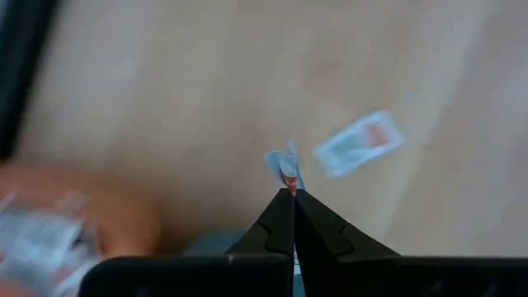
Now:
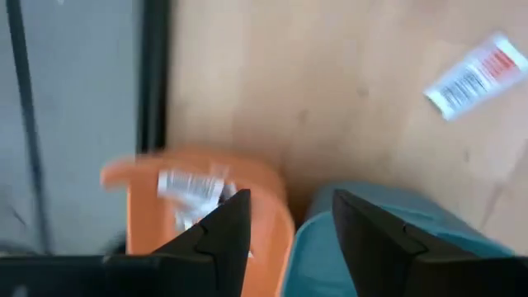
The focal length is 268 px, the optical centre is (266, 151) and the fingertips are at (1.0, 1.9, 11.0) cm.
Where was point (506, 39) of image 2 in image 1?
[386, 116]
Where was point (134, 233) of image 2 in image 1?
out of view
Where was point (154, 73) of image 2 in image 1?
[11, 70]
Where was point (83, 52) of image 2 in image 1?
out of view
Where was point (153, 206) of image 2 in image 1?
out of view
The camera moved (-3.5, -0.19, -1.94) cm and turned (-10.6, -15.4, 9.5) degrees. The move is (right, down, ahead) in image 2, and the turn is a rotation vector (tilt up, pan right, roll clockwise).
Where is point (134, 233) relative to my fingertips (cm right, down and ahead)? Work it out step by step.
Same point in image 1: out of view, so can't triangulate
Estimated depth ≈ 24.5 cm
Right of the camera = (x - centre x) × depth / focal length = (134 - 266) × 24.5 / 268 = -12.1 cm
Down from the camera = (y - centre y) × depth / focal length = (233 - 151) × 24.5 / 268 = 7.5 cm
Offset = (right, down, depth) - fingertips = (-12.1, 7.5, 24.5) - (1.0, 1.9, 11.0) = (-13.1, 5.6, 13.5) cm
Between the fingers? no
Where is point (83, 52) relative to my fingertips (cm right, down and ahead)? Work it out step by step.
Same point in image 1: out of view, so can't triangulate
Estimated depth ≈ 24.2 cm
Right of the camera ≈ -16.7 cm
Down from the camera ≈ -9.1 cm
Offset = (right, down, depth) - fingertips = (-16.7, -9.1, 24.2) - (1.0, 1.9, 11.0) = (-17.7, -11.0, 13.2) cm
Between the fingers? no
